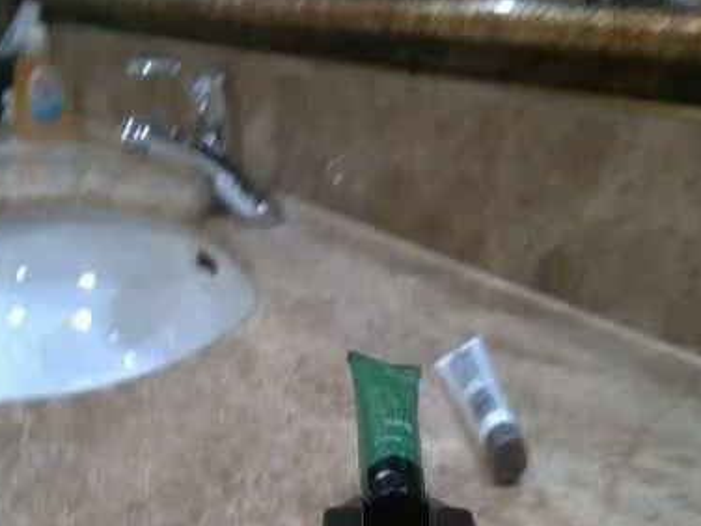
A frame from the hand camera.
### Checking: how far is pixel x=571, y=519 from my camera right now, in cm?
Roughly 29.5 cm

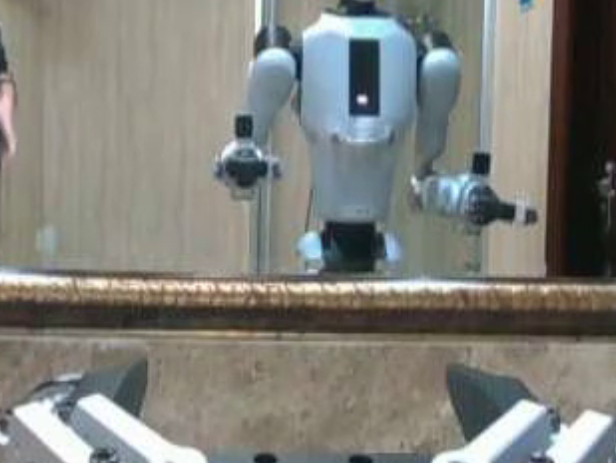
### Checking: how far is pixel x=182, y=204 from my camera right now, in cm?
Roughly 268.0 cm

